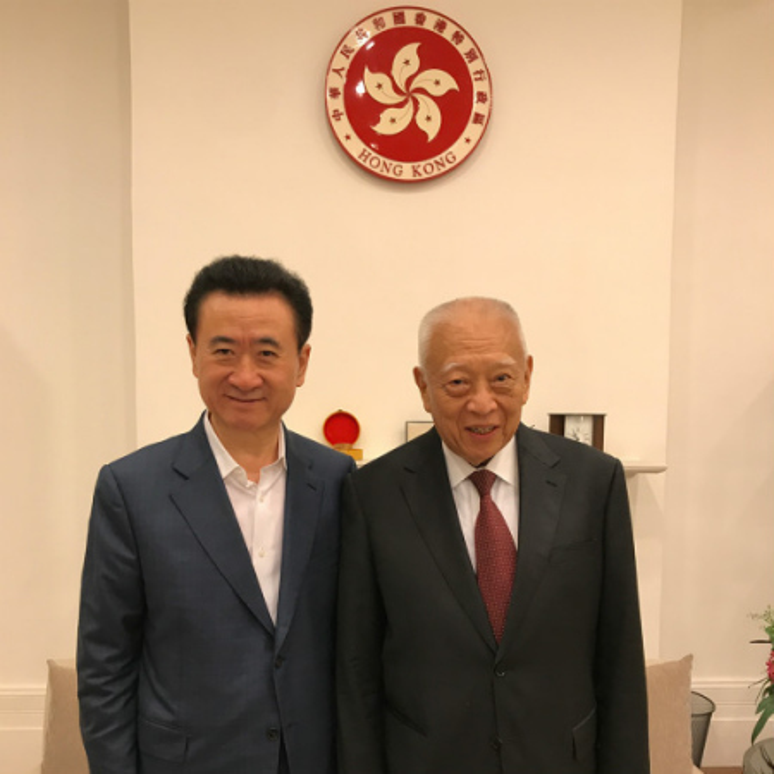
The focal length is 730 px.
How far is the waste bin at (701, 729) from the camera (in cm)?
283.8
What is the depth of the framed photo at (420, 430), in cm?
273.2
